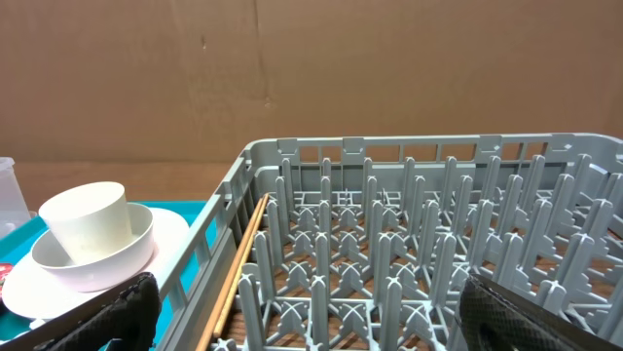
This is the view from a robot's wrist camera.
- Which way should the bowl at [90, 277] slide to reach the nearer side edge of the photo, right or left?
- left
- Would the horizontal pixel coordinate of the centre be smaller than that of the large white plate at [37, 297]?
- no
